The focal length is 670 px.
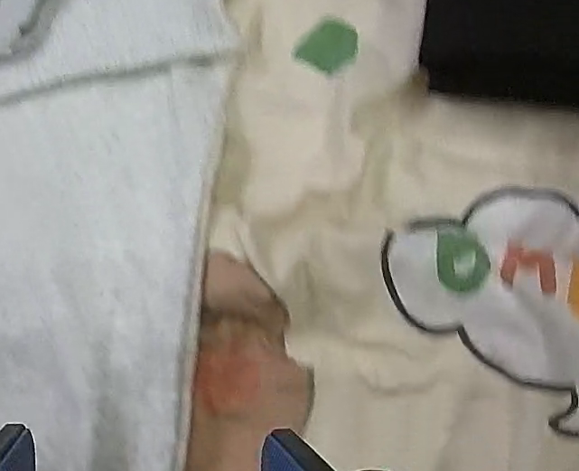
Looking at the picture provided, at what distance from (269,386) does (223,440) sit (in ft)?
0.116

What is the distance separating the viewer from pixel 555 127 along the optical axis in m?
0.342

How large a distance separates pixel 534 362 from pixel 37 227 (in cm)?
30.6

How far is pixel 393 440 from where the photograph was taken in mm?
304

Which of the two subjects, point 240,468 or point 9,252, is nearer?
point 240,468

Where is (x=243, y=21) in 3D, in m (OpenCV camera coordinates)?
(-0.027, -0.144, 0.437)

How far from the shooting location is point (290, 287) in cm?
33.8

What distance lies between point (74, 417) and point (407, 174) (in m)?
0.221

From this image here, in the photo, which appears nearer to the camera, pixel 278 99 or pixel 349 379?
pixel 349 379

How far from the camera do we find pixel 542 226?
0.320m

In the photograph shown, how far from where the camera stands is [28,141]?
1.466 feet

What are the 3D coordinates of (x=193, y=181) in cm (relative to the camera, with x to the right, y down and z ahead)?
(-5.5, -3.2, 38.9)

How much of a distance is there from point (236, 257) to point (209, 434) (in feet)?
0.301

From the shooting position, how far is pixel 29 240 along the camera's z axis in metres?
0.408

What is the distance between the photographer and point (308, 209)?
35.2 centimetres

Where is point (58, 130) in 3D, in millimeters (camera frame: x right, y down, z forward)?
(-158, -74, 443)

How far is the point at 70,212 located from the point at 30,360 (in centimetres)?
9.8

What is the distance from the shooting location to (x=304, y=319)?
0.338m

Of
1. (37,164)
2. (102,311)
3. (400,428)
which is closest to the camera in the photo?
(400,428)

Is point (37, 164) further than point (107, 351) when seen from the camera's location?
Yes

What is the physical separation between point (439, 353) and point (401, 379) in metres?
0.022

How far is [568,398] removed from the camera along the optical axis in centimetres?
28.4

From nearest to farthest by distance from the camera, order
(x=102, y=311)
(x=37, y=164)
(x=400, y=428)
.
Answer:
1. (x=400, y=428)
2. (x=102, y=311)
3. (x=37, y=164)
